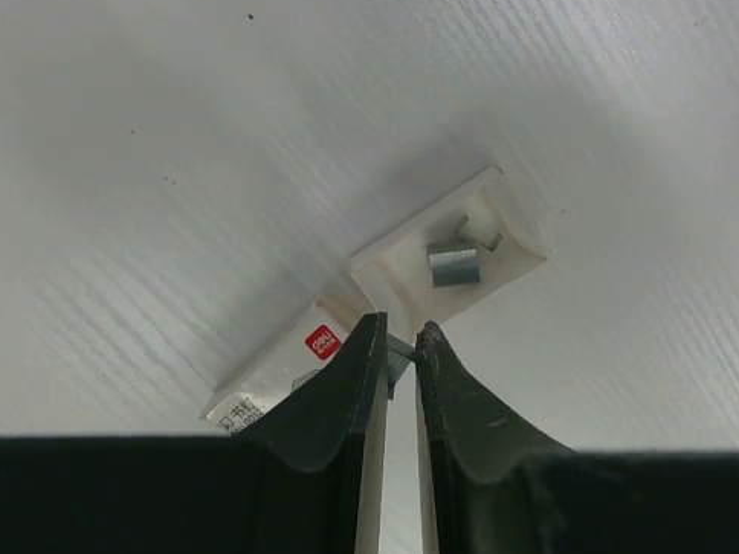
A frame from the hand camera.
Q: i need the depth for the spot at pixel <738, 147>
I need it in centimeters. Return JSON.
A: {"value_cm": 17.6}
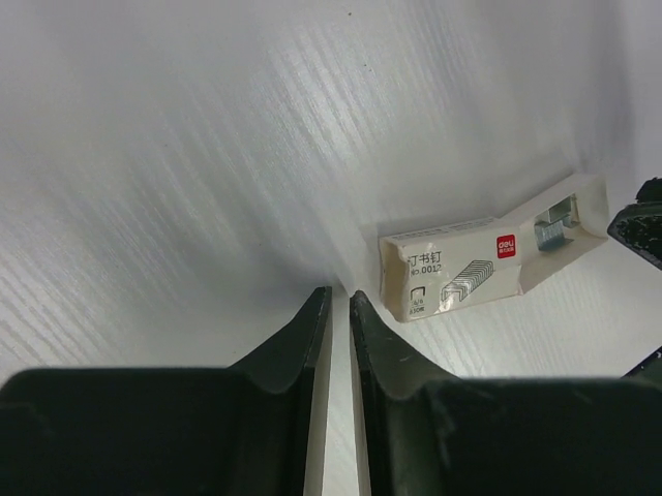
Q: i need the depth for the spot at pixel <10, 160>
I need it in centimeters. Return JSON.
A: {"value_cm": 10.8}
